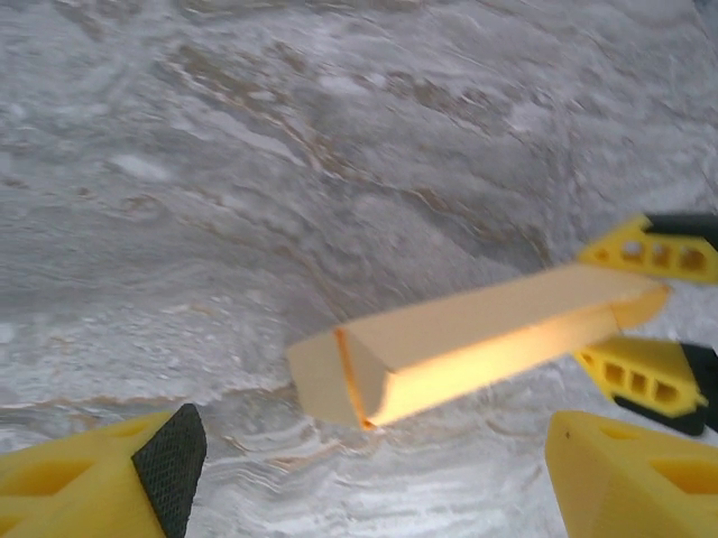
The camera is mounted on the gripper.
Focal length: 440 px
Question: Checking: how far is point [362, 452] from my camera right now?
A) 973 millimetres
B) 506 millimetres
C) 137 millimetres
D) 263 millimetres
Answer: D

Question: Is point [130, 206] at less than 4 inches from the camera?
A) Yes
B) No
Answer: B

